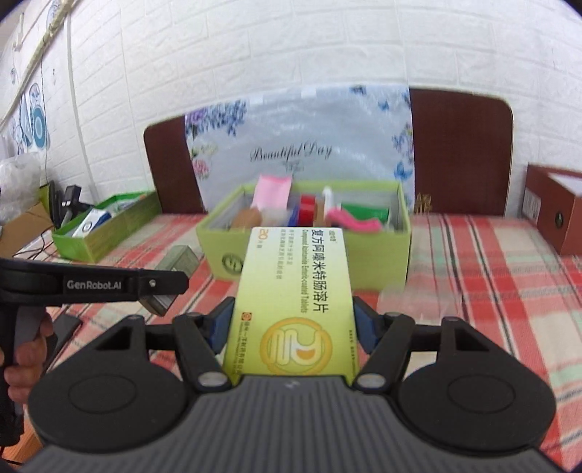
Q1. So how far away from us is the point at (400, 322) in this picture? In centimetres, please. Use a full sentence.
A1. The point at (400, 322) sits 8.8 centimetres from the camera.

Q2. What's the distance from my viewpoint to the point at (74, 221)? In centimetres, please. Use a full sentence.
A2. The depth of the point at (74, 221) is 60.4 centimetres.

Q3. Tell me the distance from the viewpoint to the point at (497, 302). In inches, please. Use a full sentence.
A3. The point at (497, 302) sits 10.5 inches from the camera.

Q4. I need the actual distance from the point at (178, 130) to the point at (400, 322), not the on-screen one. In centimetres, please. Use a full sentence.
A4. The distance of the point at (178, 130) from the point at (400, 322) is about 65.6 centimetres.

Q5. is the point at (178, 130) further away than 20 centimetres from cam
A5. Yes.

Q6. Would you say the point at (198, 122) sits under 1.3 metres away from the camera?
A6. Yes.

